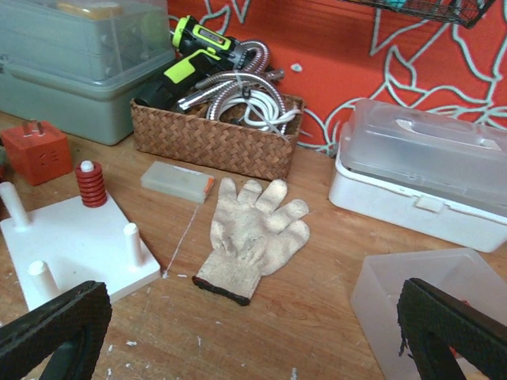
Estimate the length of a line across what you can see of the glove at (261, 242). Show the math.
Physical size ≈ 11.1 cm
Edge pixels: (210, 227), (295, 252)
Size in the image = √((295 - 210)² + (252 - 227)²) = 89 px
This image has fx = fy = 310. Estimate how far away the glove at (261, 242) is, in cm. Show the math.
Distance = focal length · physical size / size in the image = 310 · 11.1 / 89 = 38.7 cm
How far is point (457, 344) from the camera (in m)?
0.068
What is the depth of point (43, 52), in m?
0.438
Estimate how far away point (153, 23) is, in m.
0.495
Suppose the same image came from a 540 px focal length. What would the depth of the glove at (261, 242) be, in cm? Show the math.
Distance = focal length · physical size / size in the image = 540 · 11.1 / 89 = 67.3 cm
